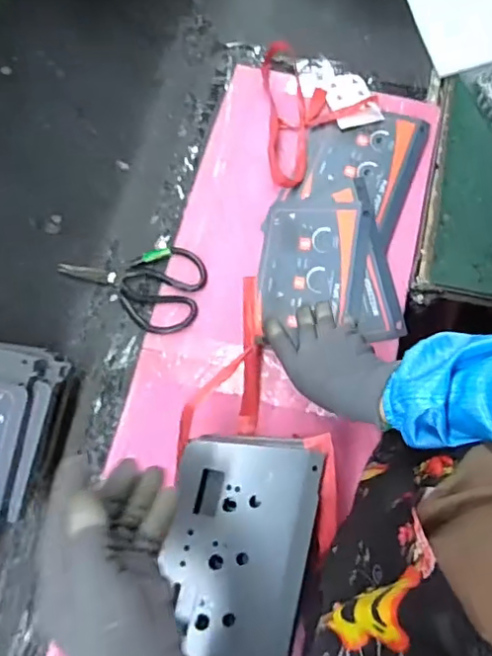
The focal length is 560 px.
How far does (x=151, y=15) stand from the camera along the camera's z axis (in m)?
0.777

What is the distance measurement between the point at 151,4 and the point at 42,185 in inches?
11.86

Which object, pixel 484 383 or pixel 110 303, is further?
pixel 110 303

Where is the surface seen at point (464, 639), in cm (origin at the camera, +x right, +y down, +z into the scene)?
(10.5, 14.3, 26.8)

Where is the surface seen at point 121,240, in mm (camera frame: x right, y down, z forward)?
(-144, -113, 711)

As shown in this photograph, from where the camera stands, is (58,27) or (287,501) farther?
(58,27)

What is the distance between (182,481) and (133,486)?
4.68 inches

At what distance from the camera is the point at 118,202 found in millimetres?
722

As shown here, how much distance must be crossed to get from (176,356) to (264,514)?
0.709 ft

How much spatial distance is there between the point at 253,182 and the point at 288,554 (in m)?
0.419

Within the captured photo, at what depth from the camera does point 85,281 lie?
27.78 inches

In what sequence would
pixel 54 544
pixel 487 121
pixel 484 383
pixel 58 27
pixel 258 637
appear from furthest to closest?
pixel 58 27 → pixel 487 121 → pixel 258 637 → pixel 484 383 → pixel 54 544

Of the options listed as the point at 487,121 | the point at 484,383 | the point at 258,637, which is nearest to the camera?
the point at 484,383

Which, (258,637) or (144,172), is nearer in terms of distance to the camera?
(258,637)

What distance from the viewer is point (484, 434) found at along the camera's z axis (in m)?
0.459

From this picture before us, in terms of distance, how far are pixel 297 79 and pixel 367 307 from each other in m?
0.325

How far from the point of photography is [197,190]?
709 millimetres

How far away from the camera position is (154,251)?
69.4 cm

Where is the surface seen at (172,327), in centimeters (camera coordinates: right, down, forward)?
(-7.8, -0.8, 68.2)

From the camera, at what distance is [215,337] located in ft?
2.219

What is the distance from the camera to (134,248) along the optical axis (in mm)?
705

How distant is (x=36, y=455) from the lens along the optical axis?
0.619m

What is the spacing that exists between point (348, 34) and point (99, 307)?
49.6 cm
